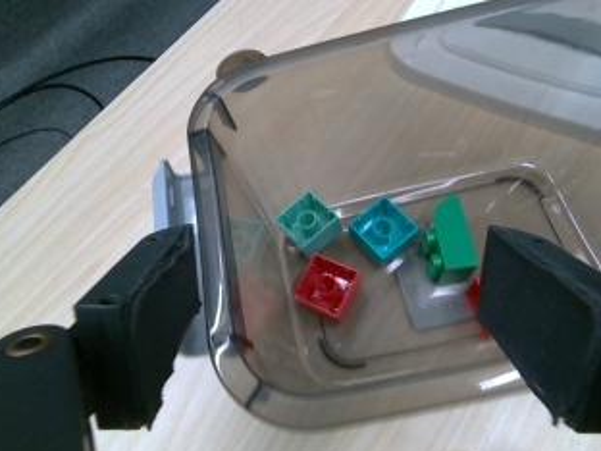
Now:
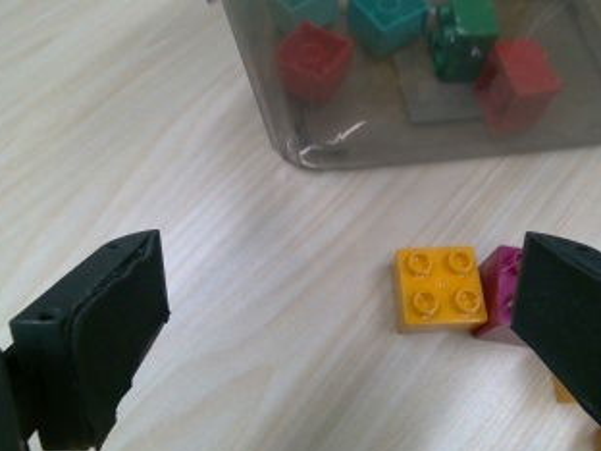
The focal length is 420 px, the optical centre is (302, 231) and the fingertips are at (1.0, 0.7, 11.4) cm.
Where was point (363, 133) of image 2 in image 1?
[374, 346]
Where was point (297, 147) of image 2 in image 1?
[323, 367]
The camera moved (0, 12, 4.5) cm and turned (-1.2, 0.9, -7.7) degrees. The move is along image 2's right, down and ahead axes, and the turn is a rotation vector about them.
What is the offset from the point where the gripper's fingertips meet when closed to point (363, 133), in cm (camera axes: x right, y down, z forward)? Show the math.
In image 1: (374, 346)
Lens distortion: small
Without the rotation = (374, 346) rotated by (1.2, -0.9, 7.7) degrees = (352, 344)
Parallax in y = 344 - 133 = 211 px
Pixels from centre = 344 - 231 = 113 px
Depth = (focal length * move down - pixels from centre * move ahead) / parallax = (420 * 12 - 113 * 4.5) / 211 = (5040 - 508.5) / 211 = 4531.5 / 211 = 21.5 cm
Right of the camera = (x - centre x) * depth / focal length = (363 - 302) * 21.5 / 420 = 3.1 cm
Down from the camera = (y - centre y) * depth / focal length = (133 - 231) * 21.5 / 420 = -5.0 cm
Offset = (right, down, depth) - fingertips = (3.1, -5.0, 21.5) - (1.0, 0.7, 11.4) = (2.1, -5.7, 10.1) cm
Between the fingers? no
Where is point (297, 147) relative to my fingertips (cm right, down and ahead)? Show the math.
In image 1: (323, 367)
Lens distortion: small
Without the rotation = (323, 367) rotated by (1.2, -0.9, 7.7) degrees = (299, 358)
Parallax in y = 358 - 147 = 211 px
Pixels from centre = 358 - 231 = 127 px
Depth = (focal length * move down - pixels from centre * move ahead) / parallax = (420 * 12 - 127 * 4.5) / 211 = (5040 - 571.5) / 211 = 4468.5 / 211 = 21.2 cm
Right of the camera = (x - centre x) * depth / focal length = (297 - 302) * 21.2 / 420 = -0.3 cm
Down from the camera = (y - centre y) * depth / focal length = (147 - 231) * 21.2 / 420 = -4.2 cm
Offset = (right, down, depth) - fingertips = (-0.3, -4.2, 21.2) - (1.0, 0.7, 11.4) = (-1.3, -4.9, 9.8) cm
Between the fingers? no
